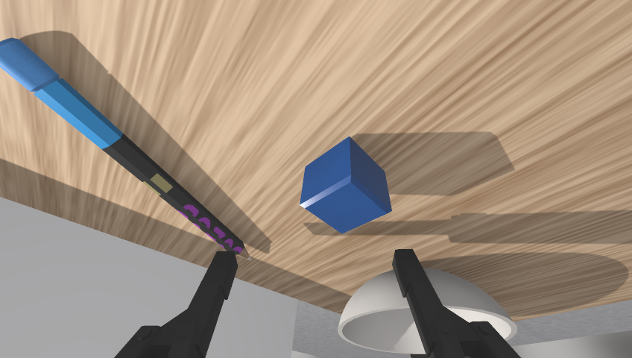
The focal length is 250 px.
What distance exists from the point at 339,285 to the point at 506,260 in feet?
0.37

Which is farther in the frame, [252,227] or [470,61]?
[252,227]

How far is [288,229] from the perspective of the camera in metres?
0.15

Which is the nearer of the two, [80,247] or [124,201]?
[124,201]

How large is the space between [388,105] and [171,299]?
1.524 feet

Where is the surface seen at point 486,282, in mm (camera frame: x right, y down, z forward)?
(121, 73, 179)

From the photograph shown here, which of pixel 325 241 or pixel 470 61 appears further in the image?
pixel 325 241

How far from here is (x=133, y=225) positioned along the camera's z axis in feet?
0.51

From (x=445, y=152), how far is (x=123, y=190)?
0.16 meters

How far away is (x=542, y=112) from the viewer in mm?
87

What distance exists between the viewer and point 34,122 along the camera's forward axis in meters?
0.10

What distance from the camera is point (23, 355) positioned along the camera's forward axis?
0.951 feet

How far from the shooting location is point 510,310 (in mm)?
212

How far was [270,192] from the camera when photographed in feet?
0.41

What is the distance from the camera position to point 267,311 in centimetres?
49.1

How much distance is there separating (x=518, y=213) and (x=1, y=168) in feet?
0.85

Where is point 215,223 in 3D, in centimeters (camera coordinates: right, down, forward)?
(-5.5, 2.4, 13.9)
